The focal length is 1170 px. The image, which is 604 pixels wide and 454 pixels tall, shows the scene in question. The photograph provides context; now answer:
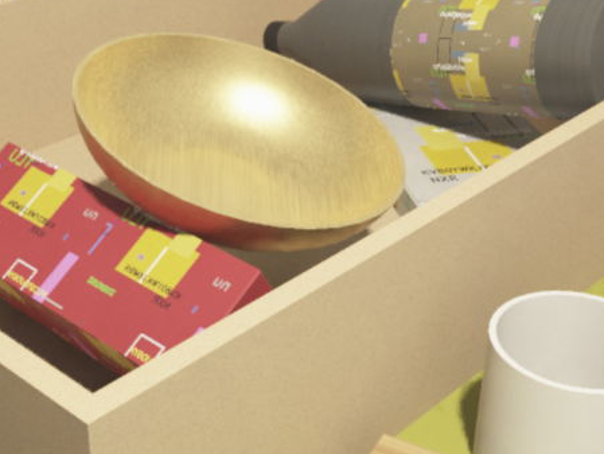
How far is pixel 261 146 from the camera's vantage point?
70.6 cm

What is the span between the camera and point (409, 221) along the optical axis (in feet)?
1.792

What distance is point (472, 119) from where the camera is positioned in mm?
869

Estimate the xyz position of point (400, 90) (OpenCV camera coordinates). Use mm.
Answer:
(70, -97, 839)

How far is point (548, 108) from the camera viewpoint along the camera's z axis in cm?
76.5

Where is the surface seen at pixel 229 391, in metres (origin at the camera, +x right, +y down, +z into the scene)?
(-0.029, 0.066, 0.472)

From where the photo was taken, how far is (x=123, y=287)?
0.576 meters

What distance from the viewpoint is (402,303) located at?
0.555 metres

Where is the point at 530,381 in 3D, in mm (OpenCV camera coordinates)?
(100, 68, 520)

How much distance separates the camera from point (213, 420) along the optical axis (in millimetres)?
470

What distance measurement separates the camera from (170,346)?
21.50 inches

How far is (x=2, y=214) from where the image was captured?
2.078 feet
